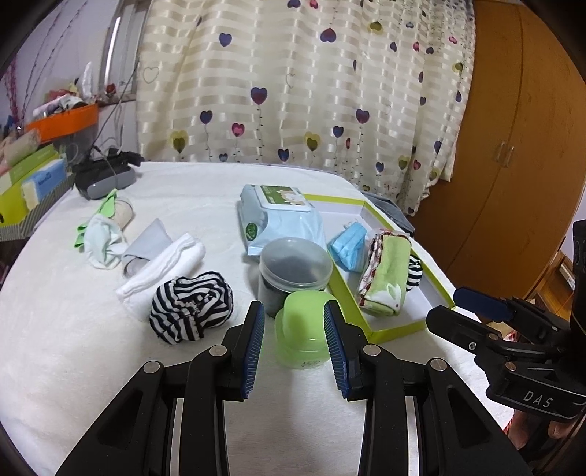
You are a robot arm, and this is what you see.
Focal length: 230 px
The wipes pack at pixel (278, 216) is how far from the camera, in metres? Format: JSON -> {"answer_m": 0.255}
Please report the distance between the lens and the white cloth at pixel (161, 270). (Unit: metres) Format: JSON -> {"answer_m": 0.180}
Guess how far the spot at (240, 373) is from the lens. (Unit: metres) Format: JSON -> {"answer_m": 0.070}
